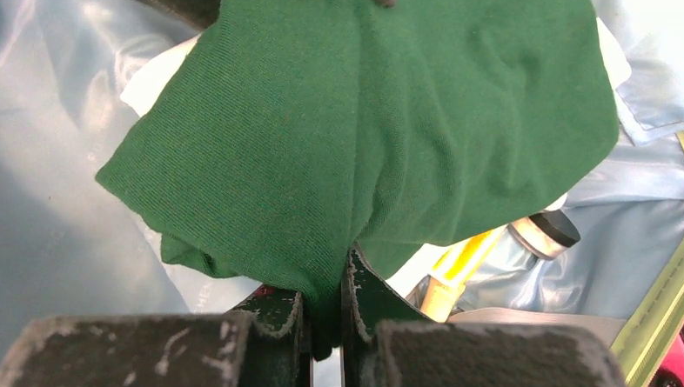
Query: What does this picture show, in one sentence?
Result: It shows a dark gripper holding a folded green cloth above a blue-grey surface with a few other items on it.
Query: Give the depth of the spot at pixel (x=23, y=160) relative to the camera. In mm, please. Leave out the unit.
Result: 215
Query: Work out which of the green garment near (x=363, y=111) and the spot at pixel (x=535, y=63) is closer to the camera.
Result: green garment near (x=363, y=111)
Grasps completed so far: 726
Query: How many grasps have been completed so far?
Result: So far, 726 grasps have been completed.
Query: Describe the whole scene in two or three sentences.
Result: A dark gripper at the bottom of the view is pinching a piece of green cloth. Beneath and around the cloth are white material, a yellow and orange object, and a round item with a black end. They rest on a shiny, wrinkled blue-grey material, with a yellow-green strip and a bit of pink at the right edge.
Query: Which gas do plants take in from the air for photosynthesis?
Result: Carbon dioxide
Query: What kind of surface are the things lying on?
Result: They are lying on a shiny, wrinkled blue-grey material.
